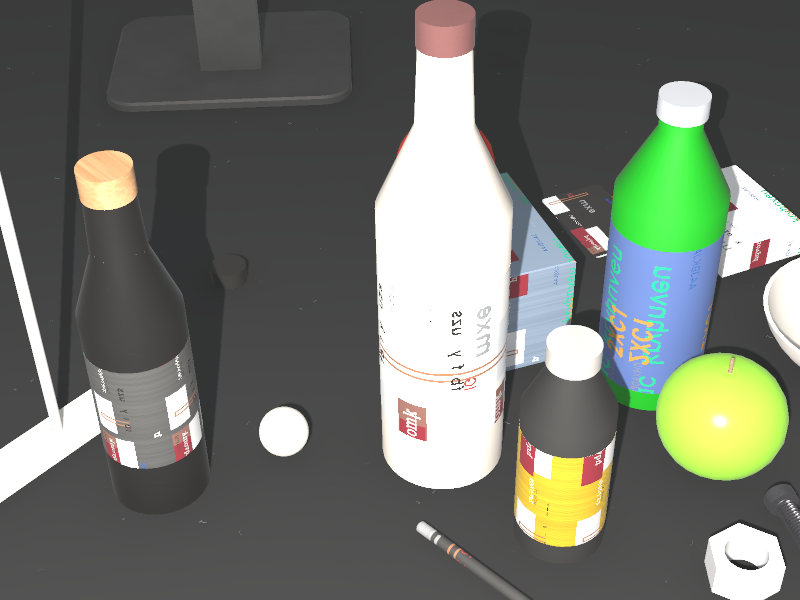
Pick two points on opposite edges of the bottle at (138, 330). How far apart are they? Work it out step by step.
Actual span ~ 5.8 cm
Edge pixels: (81, 342), (186, 321)
Span in pixels = sqrt((186 - 81)**2 + (342 - 321)**2) = 107 px
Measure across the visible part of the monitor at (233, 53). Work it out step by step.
Actual span ~ 21.9 cm
Edge pixels: (115, 58), (350, 49)
Span in pixels = sqrt((350 - 115)**2 + (58 - 49)**2) = 235 px
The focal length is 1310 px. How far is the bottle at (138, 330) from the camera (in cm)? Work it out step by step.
Depth = focal length * actual span / span in pixels = 1310 * 5.8 / 107 = 71.0 cm
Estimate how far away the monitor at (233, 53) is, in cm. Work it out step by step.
Depth = focal length * actual span / span in pixels = 1310 * 21.9 / 235 = 122.1 cm
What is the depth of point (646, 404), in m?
0.85
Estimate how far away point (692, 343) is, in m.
0.83
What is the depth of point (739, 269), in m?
0.97
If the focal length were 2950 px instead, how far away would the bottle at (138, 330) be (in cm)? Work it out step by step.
Depth = focal length * actual span / span in pixels = 2950 * 5.8 / 107 = 159.9 cm
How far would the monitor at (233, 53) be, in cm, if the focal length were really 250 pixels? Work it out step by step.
Depth = focal length * actual span / span in pixels = 250 * 21.9 / 235 = 23.3 cm
